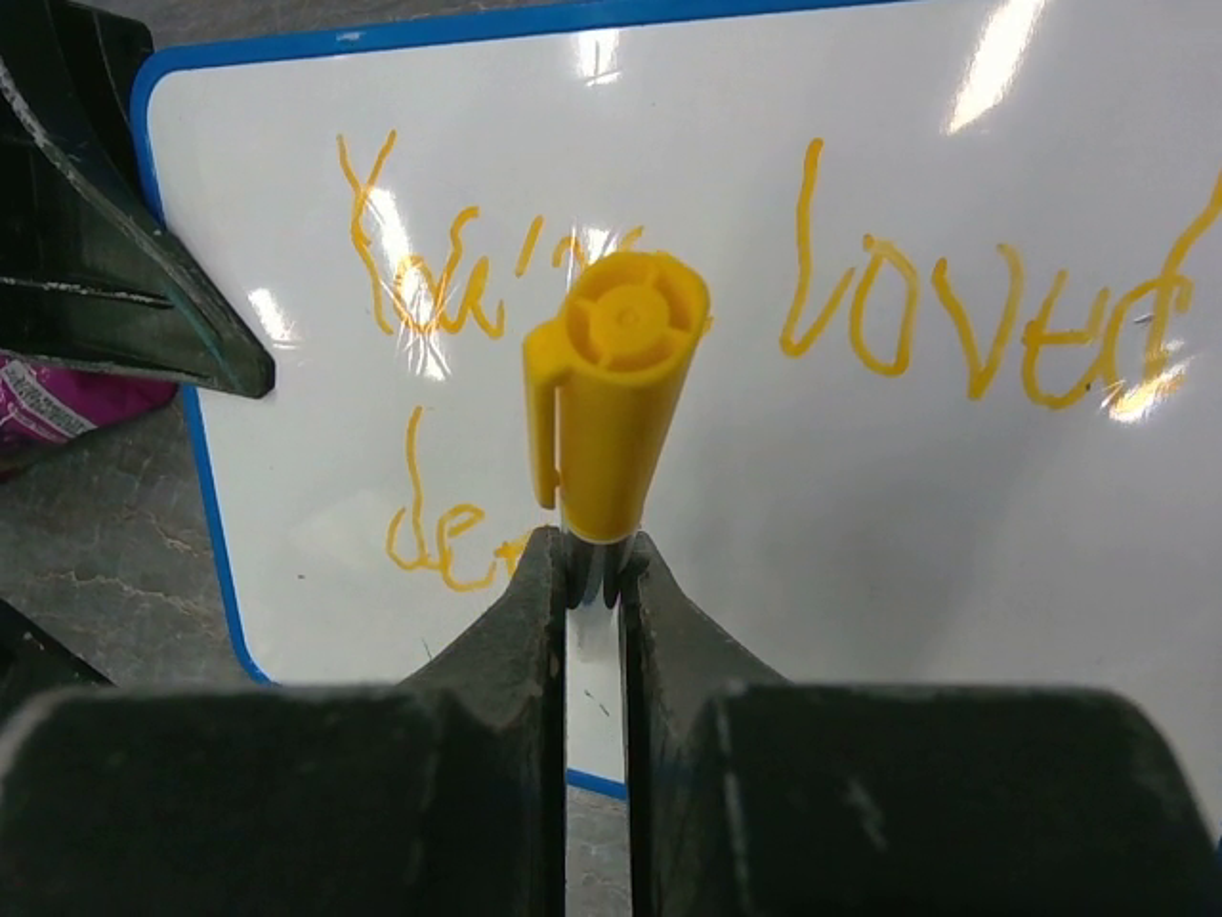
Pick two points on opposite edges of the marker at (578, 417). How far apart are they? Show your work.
Actual size ≈ 1.5 cm
Edge pixels: (527, 401), (662, 444)
Size in the image = sqrt((662 - 527)^2 + (444 - 401)^2) = 142 px
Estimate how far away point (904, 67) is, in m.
0.140
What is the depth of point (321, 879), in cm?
2.9
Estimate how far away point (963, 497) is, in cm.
16.1
